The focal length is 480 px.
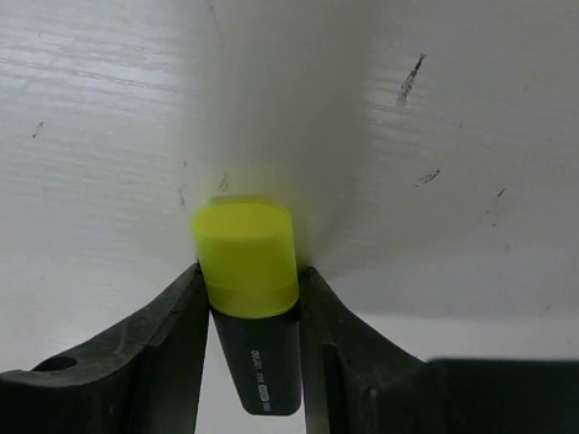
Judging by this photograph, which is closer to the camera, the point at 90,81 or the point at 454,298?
the point at 90,81

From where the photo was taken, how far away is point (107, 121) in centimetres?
10.9

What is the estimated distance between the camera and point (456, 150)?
0.114 metres

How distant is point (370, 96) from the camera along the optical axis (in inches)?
4.10

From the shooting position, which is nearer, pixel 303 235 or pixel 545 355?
pixel 303 235

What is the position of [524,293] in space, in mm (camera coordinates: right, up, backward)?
(73, -24, -152)

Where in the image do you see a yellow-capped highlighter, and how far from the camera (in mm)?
[245, 255], 120 mm

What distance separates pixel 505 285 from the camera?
149mm

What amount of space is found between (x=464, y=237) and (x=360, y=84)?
0.057 metres

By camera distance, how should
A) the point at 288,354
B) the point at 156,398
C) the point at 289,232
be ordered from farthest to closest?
the point at 288,354 > the point at 289,232 > the point at 156,398

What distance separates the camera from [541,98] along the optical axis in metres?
0.104

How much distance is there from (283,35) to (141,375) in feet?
0.221

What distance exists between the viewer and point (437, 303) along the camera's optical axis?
0.156 meters

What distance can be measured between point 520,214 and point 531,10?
2.18 inches

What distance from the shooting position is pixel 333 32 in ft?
0.309

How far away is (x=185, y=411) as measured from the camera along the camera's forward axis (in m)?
0.094

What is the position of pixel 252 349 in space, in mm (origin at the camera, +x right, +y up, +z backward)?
(-11, -40, -144)

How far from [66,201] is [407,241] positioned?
94mm
